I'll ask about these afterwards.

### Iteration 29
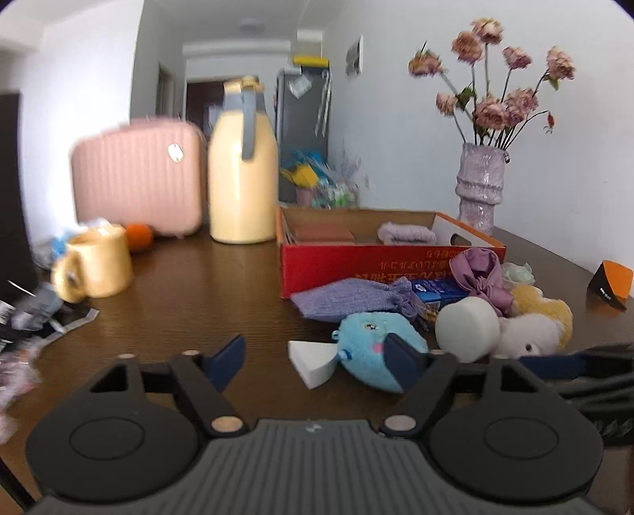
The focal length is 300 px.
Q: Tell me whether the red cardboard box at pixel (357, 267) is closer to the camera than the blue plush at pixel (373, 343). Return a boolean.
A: false
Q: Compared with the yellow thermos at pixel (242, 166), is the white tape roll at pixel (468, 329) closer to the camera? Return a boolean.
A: true
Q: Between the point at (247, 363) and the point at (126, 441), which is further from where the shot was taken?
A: The point at (247, 363), I'd say.
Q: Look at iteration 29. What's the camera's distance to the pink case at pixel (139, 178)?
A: About 484 millimeters from the camera.

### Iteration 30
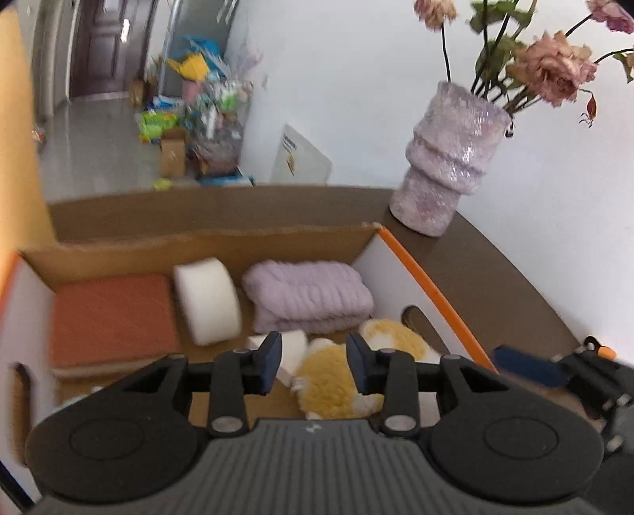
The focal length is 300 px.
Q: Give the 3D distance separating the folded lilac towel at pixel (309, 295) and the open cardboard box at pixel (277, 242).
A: About 50 millimeters, straight-line.
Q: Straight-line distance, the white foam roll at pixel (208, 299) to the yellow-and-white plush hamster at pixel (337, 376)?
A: That's roughly 93 millimeters.
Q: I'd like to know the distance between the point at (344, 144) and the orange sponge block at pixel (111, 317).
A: I get 924 millimeters.
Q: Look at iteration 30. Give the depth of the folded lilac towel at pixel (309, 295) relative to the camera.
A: I'd say 227 millimeters.
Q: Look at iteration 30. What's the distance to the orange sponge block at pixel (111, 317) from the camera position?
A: About 165 millimeters from the camera.
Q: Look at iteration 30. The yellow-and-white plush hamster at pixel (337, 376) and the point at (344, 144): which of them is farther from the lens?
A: The point at (344, 144) lies farther out.
